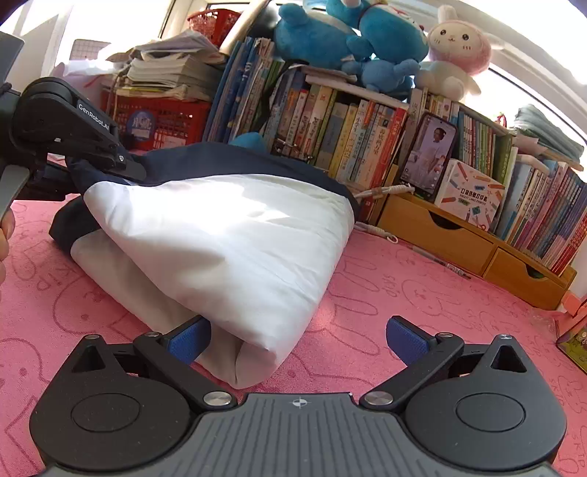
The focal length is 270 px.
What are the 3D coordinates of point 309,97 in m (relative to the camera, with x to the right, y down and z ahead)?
(0.019, -0.297, 0.465)

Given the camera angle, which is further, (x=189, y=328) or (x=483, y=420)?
(x=189, y=328)

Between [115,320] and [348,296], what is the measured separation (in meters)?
0.211

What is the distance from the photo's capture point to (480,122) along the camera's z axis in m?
0.423

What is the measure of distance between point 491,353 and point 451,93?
539 millimetres

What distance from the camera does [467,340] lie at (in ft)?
0.852

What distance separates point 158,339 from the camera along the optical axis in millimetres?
84

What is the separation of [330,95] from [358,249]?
299 millimetres

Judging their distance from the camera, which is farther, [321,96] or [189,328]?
[321,96]

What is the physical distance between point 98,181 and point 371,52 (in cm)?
51.7

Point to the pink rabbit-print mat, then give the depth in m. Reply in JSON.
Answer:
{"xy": [385, 293], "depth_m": 0.302}

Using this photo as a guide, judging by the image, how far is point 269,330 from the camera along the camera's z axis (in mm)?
116

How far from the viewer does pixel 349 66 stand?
433 millimetres

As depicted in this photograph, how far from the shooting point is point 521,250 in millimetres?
435

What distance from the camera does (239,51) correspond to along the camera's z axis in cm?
41.8

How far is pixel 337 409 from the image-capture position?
5.3 centimetres

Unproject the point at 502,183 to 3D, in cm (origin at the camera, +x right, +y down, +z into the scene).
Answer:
(42.0, -14.5, 44.3)

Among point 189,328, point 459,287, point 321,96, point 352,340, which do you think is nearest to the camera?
point 189,328
